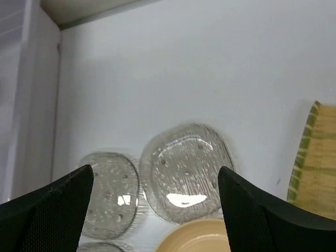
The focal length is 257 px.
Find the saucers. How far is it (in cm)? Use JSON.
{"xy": [187, 170], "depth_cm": 39.6}
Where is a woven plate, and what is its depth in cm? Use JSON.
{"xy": [335, 167], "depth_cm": 31.0}
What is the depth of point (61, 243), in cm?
10.5
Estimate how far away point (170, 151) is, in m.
0.414
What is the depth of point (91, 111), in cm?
49.9
